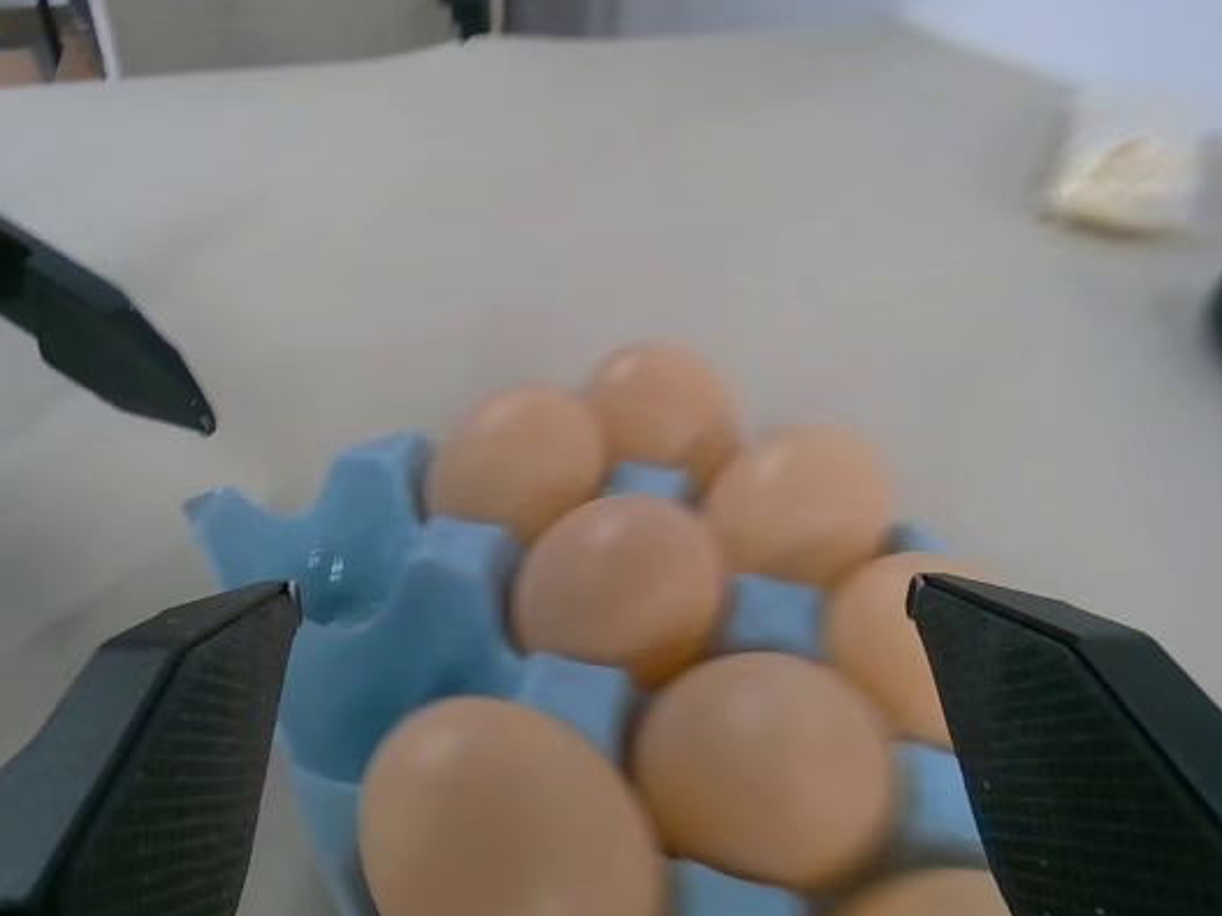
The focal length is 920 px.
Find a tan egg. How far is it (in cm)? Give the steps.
Position in the image: (764, 766)
Edges: (634, 771), (891, 771)
Span in the image = 891 - 634 = 257 px
Actual span ≈ 4.2 cm
Depth = focal length · actual span / span in the image = 920 · 4.2 / 257 = 15.0 cm
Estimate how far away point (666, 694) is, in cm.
16.1
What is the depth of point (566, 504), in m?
0.203
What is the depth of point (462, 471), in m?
0.206
